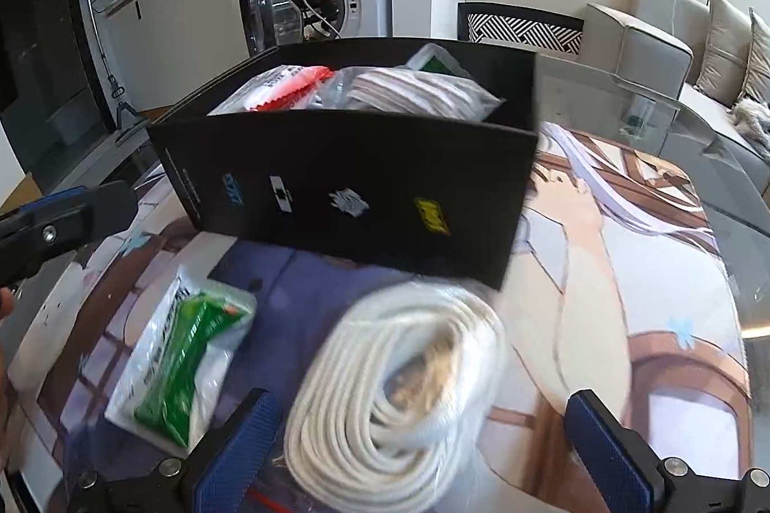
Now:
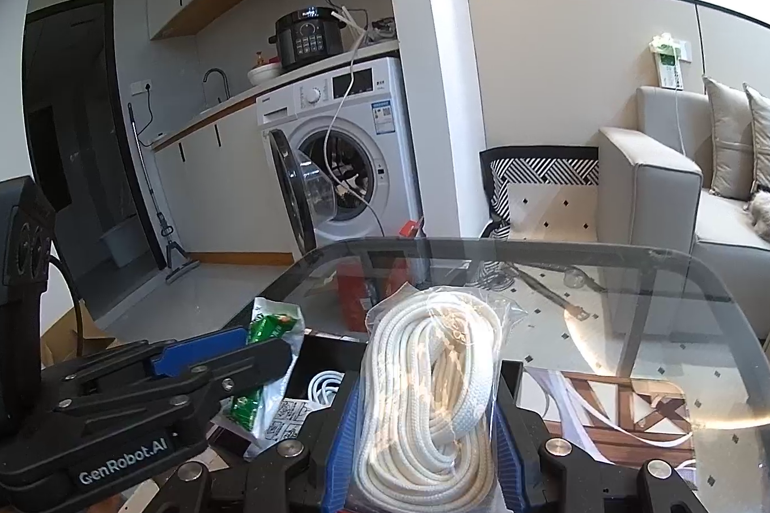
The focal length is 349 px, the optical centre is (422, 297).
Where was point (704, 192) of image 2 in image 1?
[688, 85]
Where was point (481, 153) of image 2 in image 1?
[460, 4]
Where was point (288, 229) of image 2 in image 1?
hidden
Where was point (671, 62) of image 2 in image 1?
out of view
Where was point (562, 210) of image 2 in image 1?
hidden
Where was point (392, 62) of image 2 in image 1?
out of view
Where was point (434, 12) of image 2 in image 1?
out of view
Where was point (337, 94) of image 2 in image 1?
out of view
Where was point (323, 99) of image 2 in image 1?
out of view
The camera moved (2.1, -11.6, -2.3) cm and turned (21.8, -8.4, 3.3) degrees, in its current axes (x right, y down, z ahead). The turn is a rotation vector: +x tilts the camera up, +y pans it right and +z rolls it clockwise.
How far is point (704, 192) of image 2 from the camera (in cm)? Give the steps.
In image 1: (688, 85)
Lens distortion: too large to triangulate
Depth by eye ≈ 92.5 cm
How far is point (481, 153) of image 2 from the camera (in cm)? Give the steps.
In image 1: (460, 4)
Lens distortion: too large to triangulate
Depth by eye ≈ 136.0 cm
